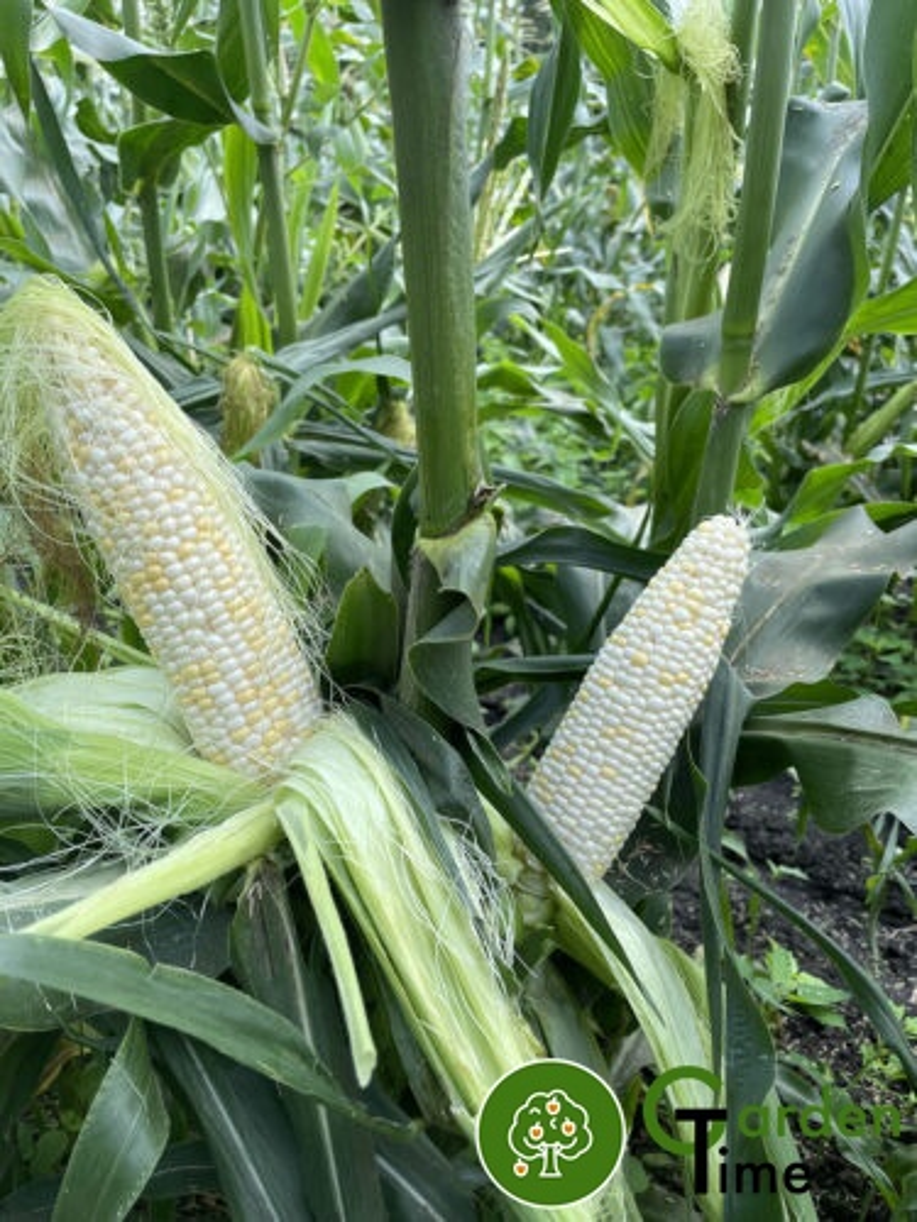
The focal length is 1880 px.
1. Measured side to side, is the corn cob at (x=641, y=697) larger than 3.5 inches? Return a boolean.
false
